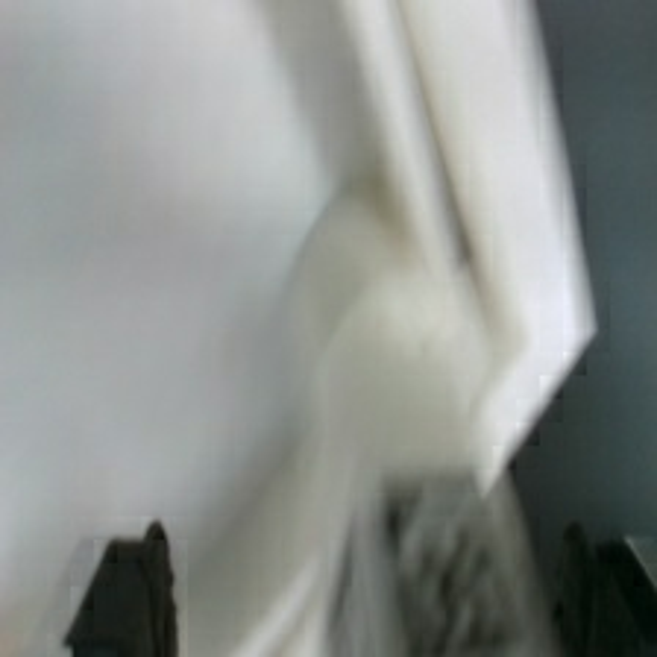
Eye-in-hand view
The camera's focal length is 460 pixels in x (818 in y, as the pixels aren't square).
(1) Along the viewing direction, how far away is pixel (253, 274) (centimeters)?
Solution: 13.5
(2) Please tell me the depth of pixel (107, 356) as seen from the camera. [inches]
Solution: 5.0
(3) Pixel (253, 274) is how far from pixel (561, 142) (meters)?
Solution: 0.110
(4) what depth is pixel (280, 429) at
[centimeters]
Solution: 15.9
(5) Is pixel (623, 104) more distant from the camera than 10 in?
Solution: No
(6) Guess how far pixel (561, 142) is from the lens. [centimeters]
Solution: 16.2
